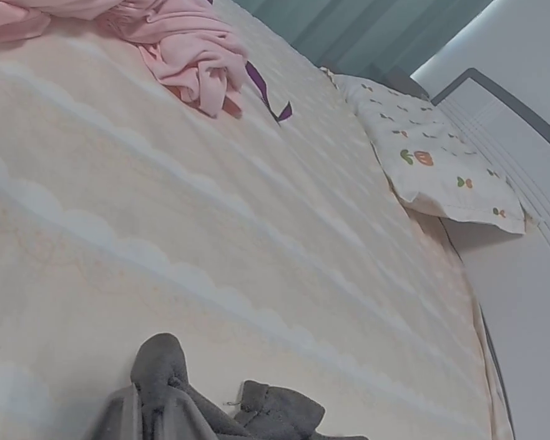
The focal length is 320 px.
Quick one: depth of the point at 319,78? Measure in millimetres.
997
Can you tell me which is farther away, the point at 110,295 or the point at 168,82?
point at 168,82
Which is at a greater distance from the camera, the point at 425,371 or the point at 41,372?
point at 425,371
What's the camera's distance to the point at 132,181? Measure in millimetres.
164
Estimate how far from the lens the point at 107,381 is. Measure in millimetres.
99
